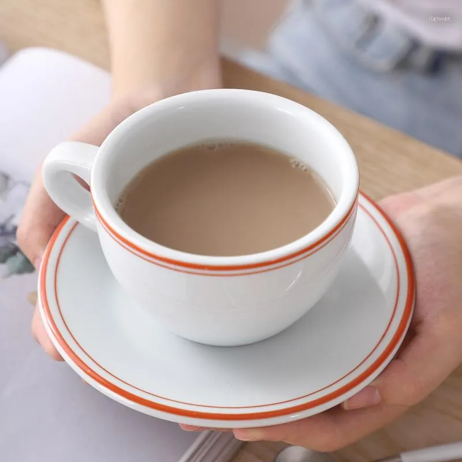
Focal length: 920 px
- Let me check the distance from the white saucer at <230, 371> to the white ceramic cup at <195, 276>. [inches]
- 2.1 inches
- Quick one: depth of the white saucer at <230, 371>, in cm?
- 34.5 centimeters
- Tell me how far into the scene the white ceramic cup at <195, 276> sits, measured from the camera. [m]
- 0.309 meters
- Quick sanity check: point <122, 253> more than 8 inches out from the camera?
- yes
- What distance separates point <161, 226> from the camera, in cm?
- 36.4 centimeters
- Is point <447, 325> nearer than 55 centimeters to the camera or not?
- yes
